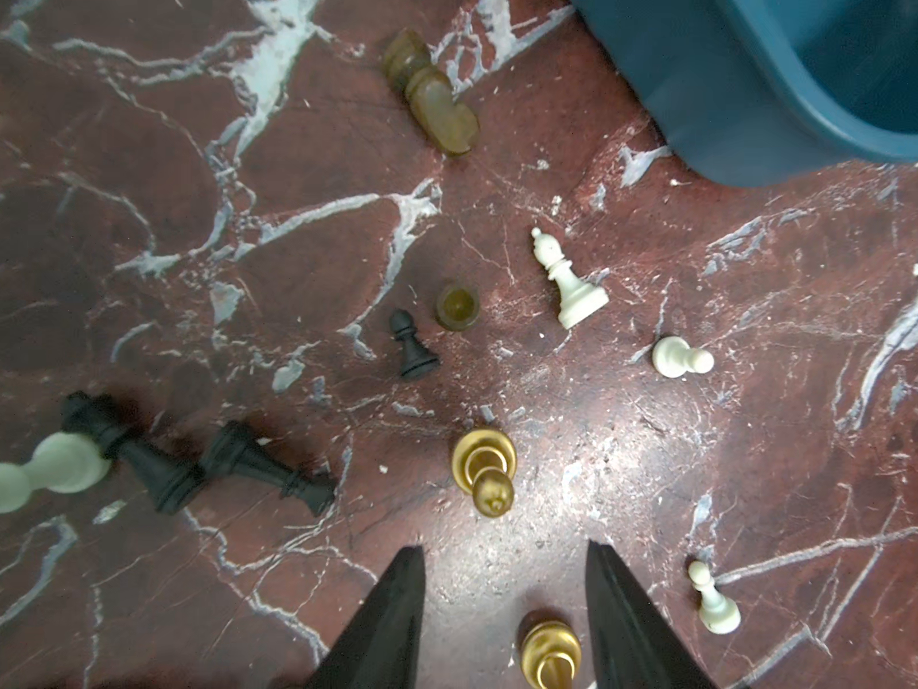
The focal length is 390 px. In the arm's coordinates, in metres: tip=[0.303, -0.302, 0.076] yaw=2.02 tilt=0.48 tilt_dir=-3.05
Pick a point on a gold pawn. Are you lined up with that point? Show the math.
Gold pawn: pixel (484, 455)
Where the gripper would land: (488, 507)
Offset right in the image ≈ 0.001 m
Offset up in the image ≈ 0.011 m
Image right, in the arm's axes = (cos(yaw), sin(yaw)) = (cos(2.02), sin(2.02)) = (-0.434, 0.901)
Image up, in the arm's axes = (-sin(yaw), cos(yaw)) = (-0.901, -0.434)
Move = offset right × image right + offset up × image up = 0.001 × (-0.434, 0.901) + 0.011 × (-0.901, -0.434) = (-0.010, -0.004) m
New position = tip + move = (0.303, -0.302) + (-0.010, -0.004) = (0.293, -0.306) m
Length of the move = √((-0.010)² + (-0.004)²) = 0.011 m
Lined up (within 0.02 m)? 0.011 < 0.02, so yes
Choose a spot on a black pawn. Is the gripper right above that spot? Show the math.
Black pawn: pixel (419, 360)
Where the gripper would land: (488, 507)
Offset right in the image ≈ -0.022 m
Offset up in the image ≈ 0.044 m
Image right, in the arm's axes = (cos(yaw), sin(yaw)) = (cos(2.02), sin(2.02)) = (-0.434, 0.901)
Image up, in the arm's axes = (-sin(yaw), cos(yaw)) = (-0.901, -0.434)
Move = offset right × image right + offset up × image up = -0.022 × (-0.434, 0.901) + 0.044 × (-0.901, -0.434) = (-0.030, -0.039) m
New position = tip + move = (0.303, -0.302) + (-0.030, -0.039) = (0.273, -0.341) m
Length of the move = √((-0.030)² + (-0.039)²) = 0.049 m
Lined up (within 0.02 m)? 0.049 ≥ 0.02, so no
